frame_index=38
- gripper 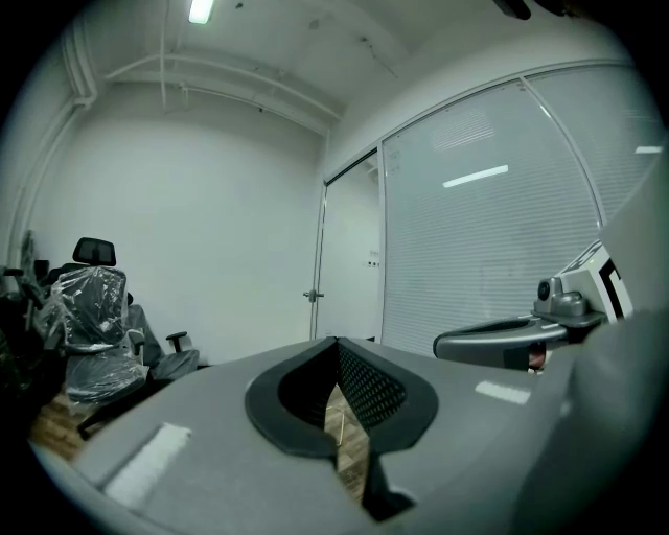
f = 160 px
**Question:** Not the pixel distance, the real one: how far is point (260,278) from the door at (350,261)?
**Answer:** 0.94 meters

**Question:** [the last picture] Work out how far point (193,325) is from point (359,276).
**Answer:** 1.58 meters

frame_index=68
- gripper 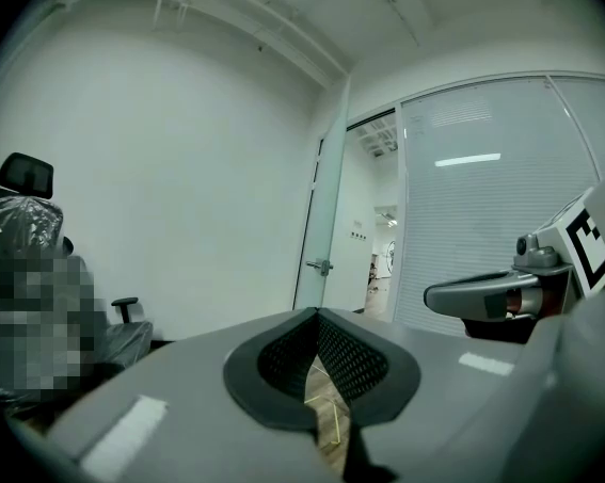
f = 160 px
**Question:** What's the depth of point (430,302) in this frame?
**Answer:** 0.13 meters

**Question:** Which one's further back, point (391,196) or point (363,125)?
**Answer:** point (391,196)

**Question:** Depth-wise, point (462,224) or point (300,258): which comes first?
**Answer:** point (462,224)

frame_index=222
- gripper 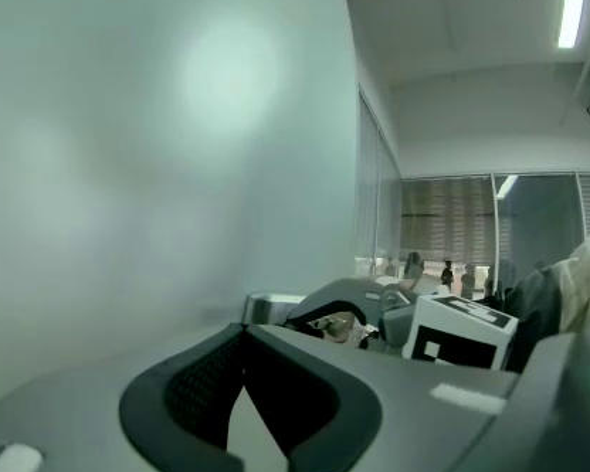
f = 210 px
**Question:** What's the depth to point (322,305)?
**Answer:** 0.21 meters

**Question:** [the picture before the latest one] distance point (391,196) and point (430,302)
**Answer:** 2.72 meters

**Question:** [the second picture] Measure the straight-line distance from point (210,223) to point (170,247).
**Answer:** 0.36 meters

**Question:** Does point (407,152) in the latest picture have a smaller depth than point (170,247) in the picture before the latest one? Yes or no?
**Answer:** no

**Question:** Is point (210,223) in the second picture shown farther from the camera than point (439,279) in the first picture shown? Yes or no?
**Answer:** yes

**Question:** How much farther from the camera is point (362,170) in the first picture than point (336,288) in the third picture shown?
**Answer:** 1.14 meters

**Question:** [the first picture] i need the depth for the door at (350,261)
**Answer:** 1.34 meters

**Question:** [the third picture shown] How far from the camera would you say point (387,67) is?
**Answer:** 2.12 meters

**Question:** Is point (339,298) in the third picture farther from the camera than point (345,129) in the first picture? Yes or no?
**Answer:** no

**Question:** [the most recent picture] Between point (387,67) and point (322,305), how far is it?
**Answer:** 3.01 meters

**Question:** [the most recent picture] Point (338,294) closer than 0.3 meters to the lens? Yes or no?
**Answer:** yes

